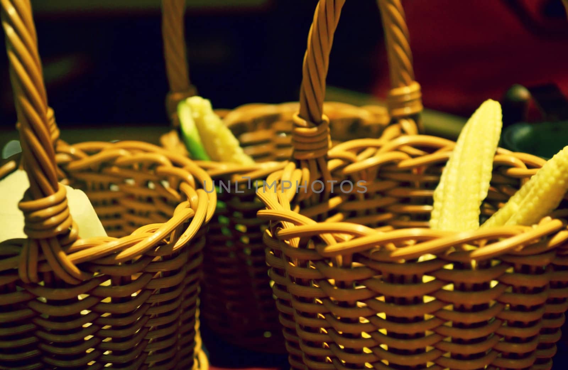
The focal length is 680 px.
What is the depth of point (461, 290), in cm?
24.9
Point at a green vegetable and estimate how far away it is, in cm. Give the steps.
Position in the image: (191, 132)
Edge pixels: (180, 102), (200, 160)
Span in the image = √((200 − 180)² + (160 − 102)²) = 61 px
True span ≈ 3.2 cm
Distance = focal length × true span ÷ span in the image = 680 × 3.2 ÷ 61 = 35.7 cm
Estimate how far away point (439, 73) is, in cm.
45.2
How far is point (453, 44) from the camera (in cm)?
44.0
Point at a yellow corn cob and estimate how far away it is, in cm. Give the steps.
Position in the image: (468, 172)
Edge pixels: (448, 230), (493, 100)
Span in the image = √((493 − 448)² + (230 − 100)²) = 138 px
True span ≈ 6.2 cm
Distance = focal length × true span ÷ span in the image = 680 × 6.2 ÷ 138 = 30.6 cm
